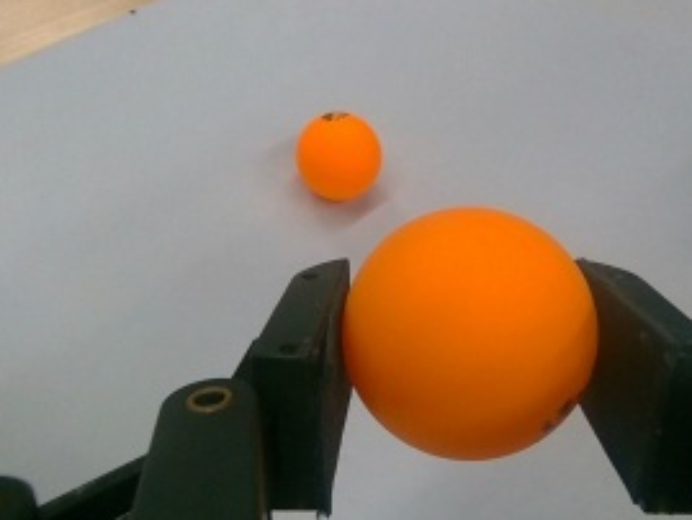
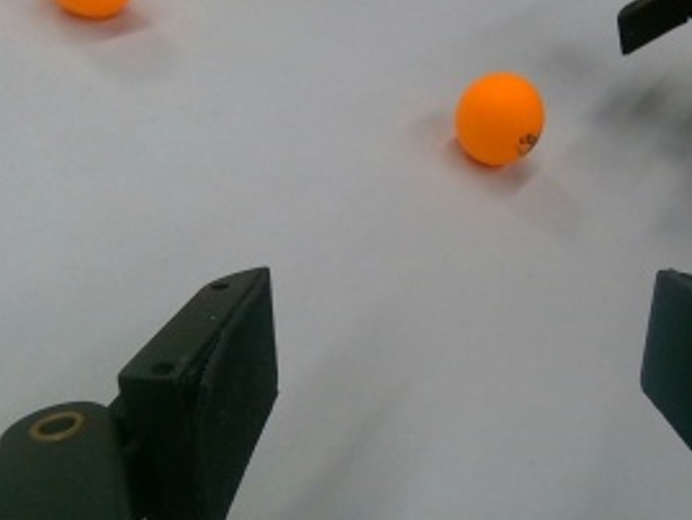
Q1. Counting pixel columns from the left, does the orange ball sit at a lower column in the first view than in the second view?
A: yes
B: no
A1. A: yes

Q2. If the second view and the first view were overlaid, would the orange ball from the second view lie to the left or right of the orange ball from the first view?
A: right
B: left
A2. A: right

